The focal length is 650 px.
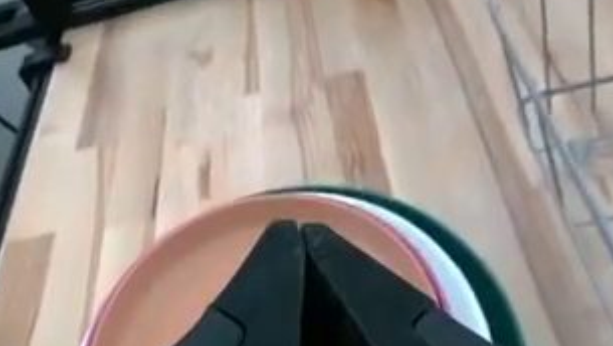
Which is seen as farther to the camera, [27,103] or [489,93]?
[27,103]

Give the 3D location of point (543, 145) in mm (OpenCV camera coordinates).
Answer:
(159, -19, 460)

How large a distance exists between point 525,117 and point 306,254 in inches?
16.64

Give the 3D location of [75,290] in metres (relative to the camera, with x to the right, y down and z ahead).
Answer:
(-0.172, 0.087, 0.472)

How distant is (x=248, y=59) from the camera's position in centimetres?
60.5

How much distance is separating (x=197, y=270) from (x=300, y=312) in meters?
0.34

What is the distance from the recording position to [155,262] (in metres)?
0.40

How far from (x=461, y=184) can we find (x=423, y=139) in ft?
0.17

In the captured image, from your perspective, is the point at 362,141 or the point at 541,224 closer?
the point at 541,224

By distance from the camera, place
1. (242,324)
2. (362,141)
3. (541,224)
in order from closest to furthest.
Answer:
(242,324) → (541,224) → (362,141)

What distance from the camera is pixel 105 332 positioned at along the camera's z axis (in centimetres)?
36.9

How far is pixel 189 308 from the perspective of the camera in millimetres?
395

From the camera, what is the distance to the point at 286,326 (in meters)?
0.07

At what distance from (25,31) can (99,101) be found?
18.2cm

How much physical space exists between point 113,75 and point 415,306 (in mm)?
611

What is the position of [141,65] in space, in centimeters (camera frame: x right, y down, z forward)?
(-16.7, -10.9, 63.8)

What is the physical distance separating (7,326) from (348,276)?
1.485 ft

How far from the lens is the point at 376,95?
1.748 ft

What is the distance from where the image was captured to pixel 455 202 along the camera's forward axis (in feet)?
1.47

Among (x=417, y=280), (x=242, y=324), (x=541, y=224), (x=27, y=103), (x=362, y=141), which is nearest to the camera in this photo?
(x=242, y=324)

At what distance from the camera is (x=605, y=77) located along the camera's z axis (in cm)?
47.9

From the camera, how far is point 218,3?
0.68 meters
